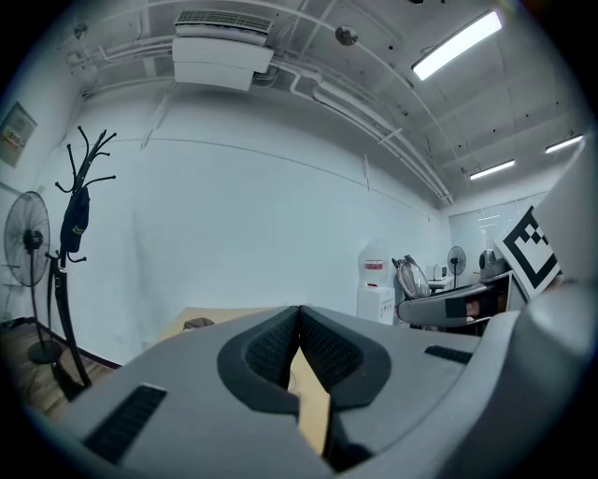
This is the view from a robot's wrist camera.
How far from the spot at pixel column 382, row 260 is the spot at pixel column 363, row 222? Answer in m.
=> 0.61 m
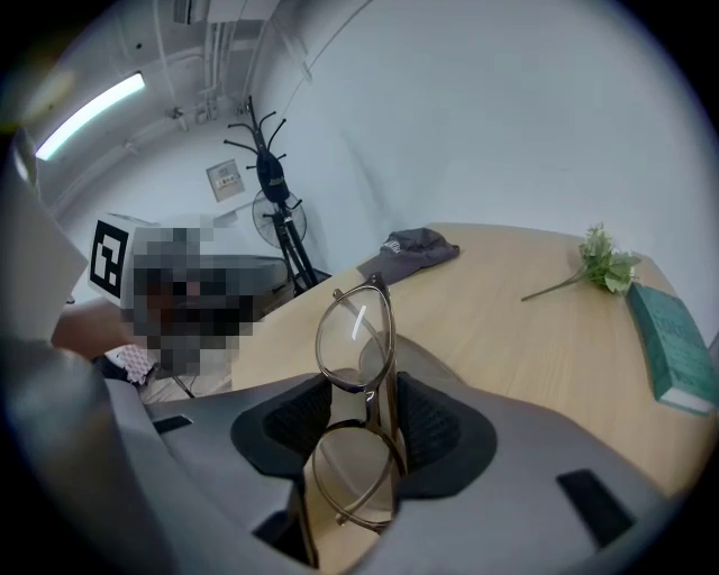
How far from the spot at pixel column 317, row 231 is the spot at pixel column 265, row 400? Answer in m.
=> 2.42 m
